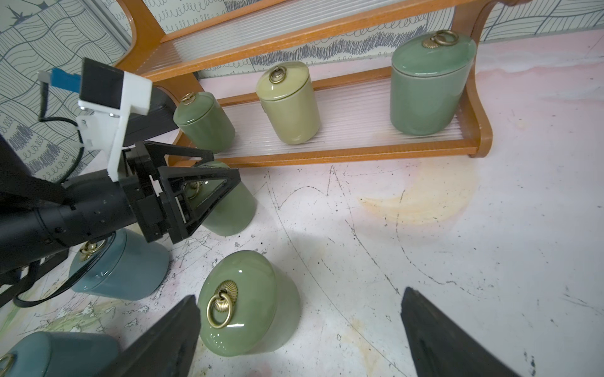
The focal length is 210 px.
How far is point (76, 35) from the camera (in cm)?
55.1
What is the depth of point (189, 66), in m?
0.26
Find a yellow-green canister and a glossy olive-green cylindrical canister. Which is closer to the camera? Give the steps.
Yellow-green canister: pixel (284, 87), depth ≈ 27.4 cm
Glossy olive-green cylindrical canister: pixel (433, 60), depth ≈ 21.5 cm
Depths: 21.5 < 27.4
Closer: glossy olive-green cylindrical canister
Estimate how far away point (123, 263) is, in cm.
24.8
